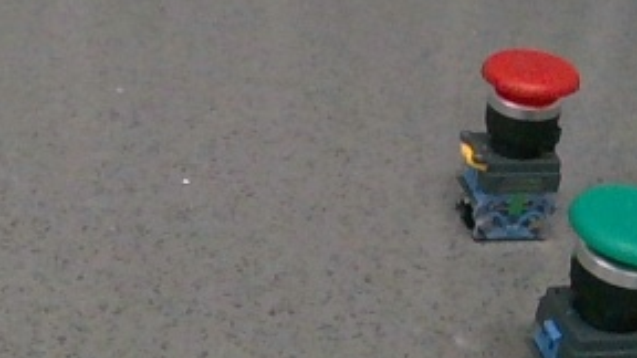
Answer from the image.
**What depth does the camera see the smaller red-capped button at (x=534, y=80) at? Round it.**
Approximately 0.34 meters.

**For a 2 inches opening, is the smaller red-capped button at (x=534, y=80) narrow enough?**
Yes.

